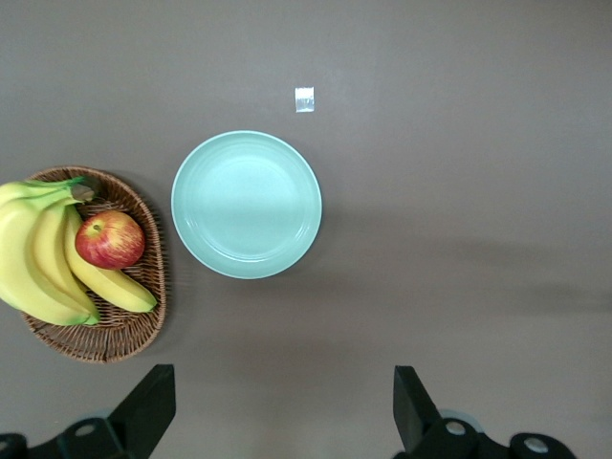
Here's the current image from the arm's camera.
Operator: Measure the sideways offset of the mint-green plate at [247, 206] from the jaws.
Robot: 7.5 cm left or so.
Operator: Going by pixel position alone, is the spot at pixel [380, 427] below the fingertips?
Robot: Yes.
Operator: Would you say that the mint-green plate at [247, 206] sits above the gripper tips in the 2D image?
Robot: Yes.
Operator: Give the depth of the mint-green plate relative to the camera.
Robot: I'd say 50.7 cm.
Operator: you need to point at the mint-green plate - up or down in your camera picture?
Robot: Head up to aim at the mint-green plate.
